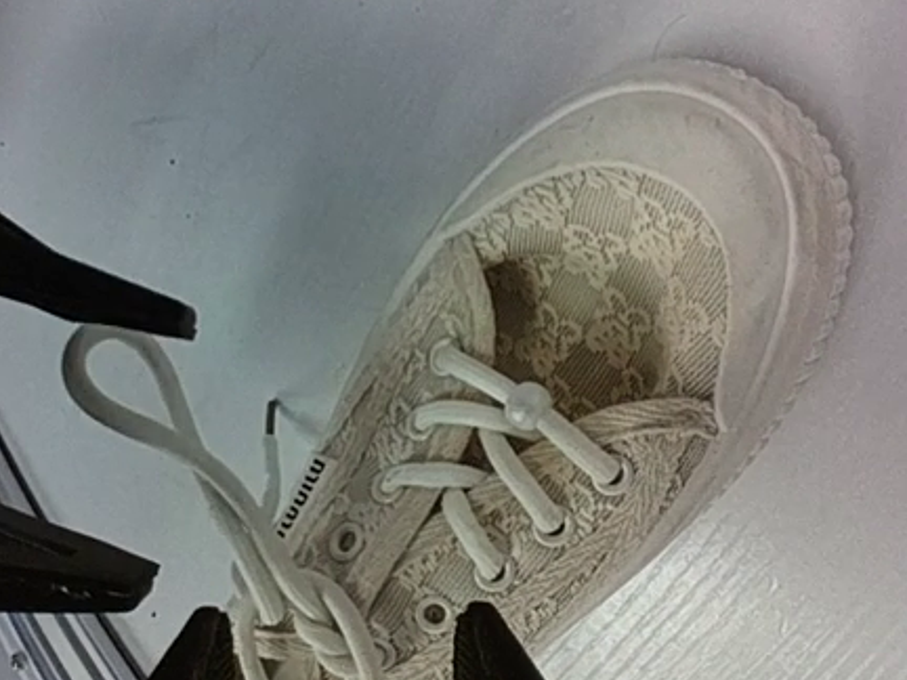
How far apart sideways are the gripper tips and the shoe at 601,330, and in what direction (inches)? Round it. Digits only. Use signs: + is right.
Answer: +2
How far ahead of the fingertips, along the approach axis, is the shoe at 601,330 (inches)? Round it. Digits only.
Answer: 3
